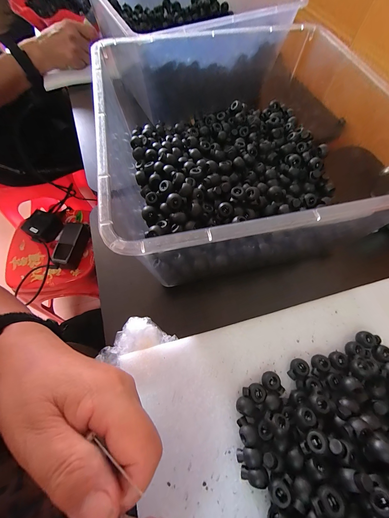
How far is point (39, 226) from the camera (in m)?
0.640
